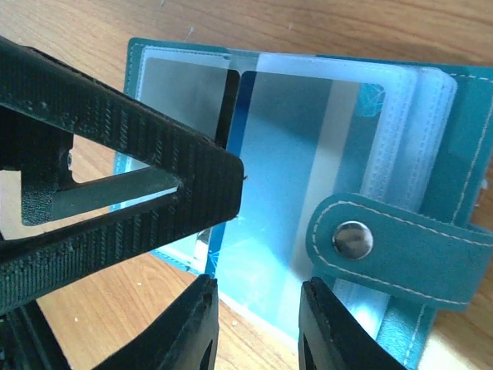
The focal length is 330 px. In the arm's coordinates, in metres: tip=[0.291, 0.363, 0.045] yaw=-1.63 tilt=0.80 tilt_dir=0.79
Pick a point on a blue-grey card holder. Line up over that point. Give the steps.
Blue-grey card holder: pixel (428, 259)
Where the gripper would land: (292, 275)
Offset right in the picture ≈ 0.041 m
Offset up in the picture ≈ 0.011 m
Picture right, in the arm's axes = (cos(yaw), sin(yaw)) = (cos(-1.63), sin(-1.63)) = (-0.059, -0.998)
Picture up, in the arm's axes = (-sin(yaw), cos(yaw)) = (0.998, -0.059)
Move = offset right * picture right + offset up * picture up = 0.041 * (-0.059, -0.998) + 0.011 * (0.998, -0.059) = (0.009, -0.042) m
Target = tip + move = (0.291, 0.363) + (0.009, -0.042) = (0.300, 0.321) m
Length of the move = sqrt(0.009^2 + (-0.042)^2) = 0.043 m
Lined up before the move (within 0.02 m)? 0.043 >= 0.02, so no
